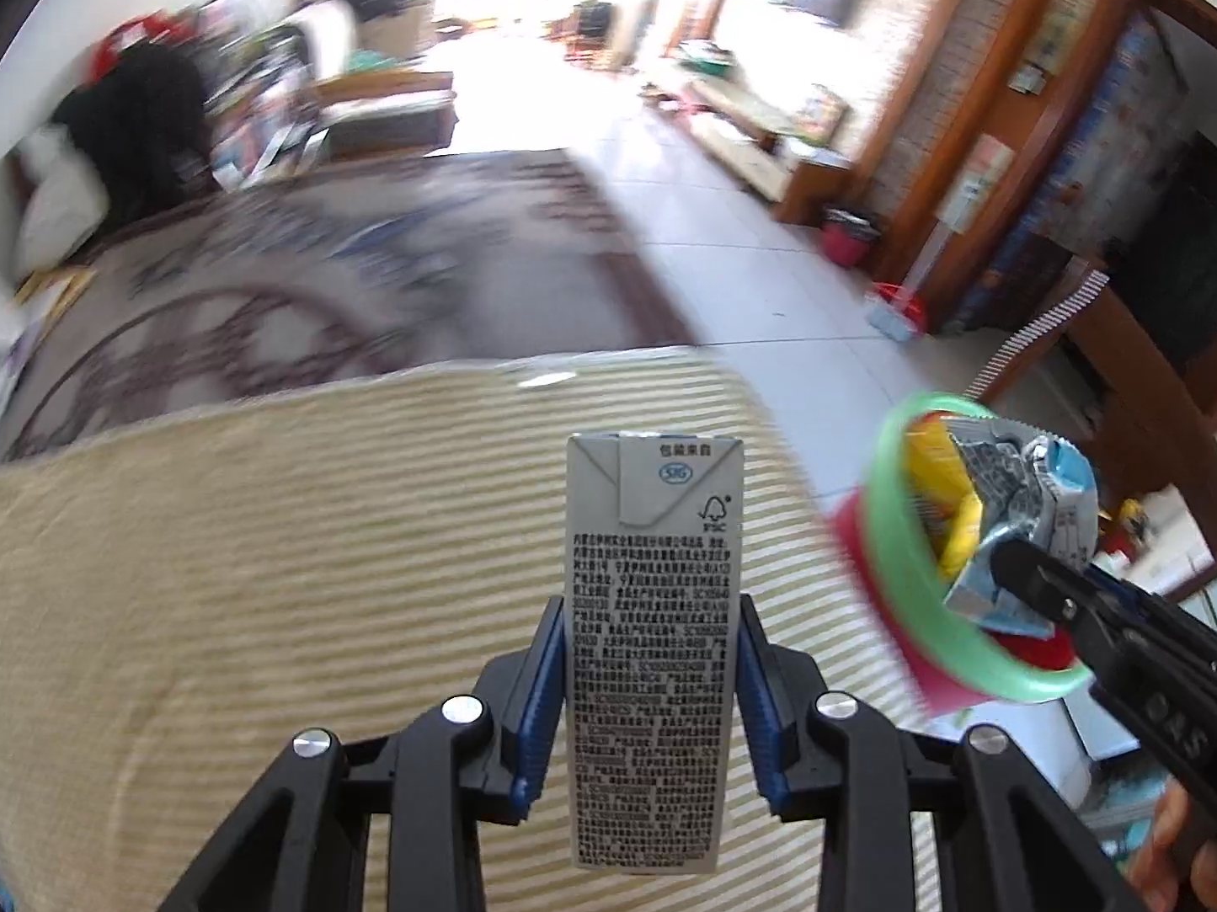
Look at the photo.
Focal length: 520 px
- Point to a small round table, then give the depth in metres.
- I can't find the small round table in this picture.
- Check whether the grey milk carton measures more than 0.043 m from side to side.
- Nope.
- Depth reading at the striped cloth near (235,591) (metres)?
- 0.206 m.
